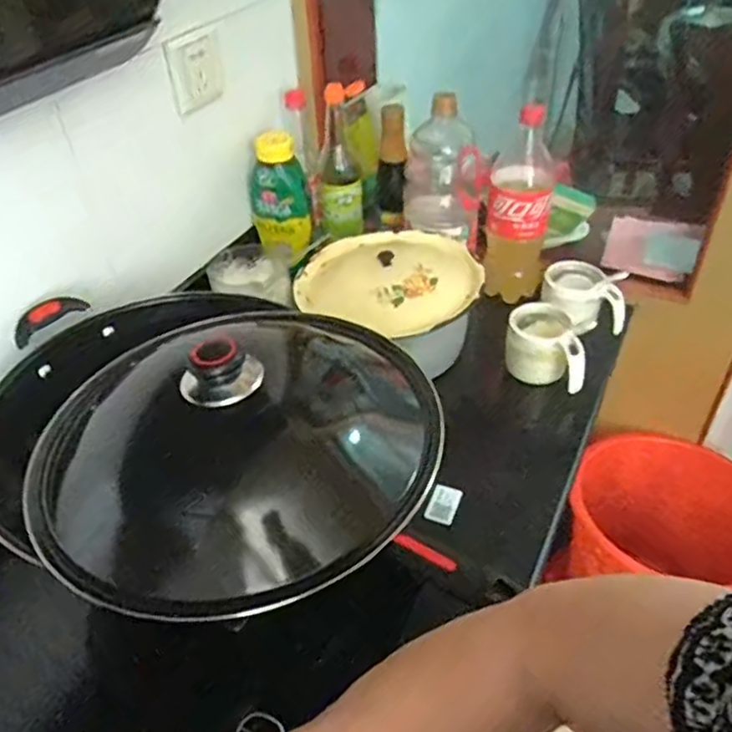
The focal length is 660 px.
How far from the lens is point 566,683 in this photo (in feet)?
1.144

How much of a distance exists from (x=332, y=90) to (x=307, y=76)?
8.0cm

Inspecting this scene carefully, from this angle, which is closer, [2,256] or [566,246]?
[2,256]

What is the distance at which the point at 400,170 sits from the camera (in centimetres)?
100.2

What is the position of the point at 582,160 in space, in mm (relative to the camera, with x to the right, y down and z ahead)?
(729, -696, 2244)

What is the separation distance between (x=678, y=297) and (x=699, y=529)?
0.410 m

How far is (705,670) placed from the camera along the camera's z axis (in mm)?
257

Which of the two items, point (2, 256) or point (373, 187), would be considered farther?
point (373, 187)

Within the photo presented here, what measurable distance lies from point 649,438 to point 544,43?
150.5 cm

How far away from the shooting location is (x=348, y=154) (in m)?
1.027

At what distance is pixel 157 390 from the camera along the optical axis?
600mm

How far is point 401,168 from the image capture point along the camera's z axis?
1.000m

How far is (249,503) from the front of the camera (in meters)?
0.590

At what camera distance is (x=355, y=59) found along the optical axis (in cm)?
103.0

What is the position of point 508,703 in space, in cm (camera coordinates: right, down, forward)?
(7.8, 18.4, 36.2)

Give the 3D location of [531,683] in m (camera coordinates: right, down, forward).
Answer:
(0.089, 0.170, 0.356)

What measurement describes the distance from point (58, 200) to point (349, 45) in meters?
0.529

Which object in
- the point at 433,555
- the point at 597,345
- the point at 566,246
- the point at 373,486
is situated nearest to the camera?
the point at 433,555

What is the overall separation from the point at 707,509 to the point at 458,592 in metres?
0.801

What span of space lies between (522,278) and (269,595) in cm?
66.5

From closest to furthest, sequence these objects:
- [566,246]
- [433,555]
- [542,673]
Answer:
[542,673]
[433,555]
[566,246]

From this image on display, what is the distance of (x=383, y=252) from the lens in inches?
33.59

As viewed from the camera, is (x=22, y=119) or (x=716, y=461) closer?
(x=22, y=119)
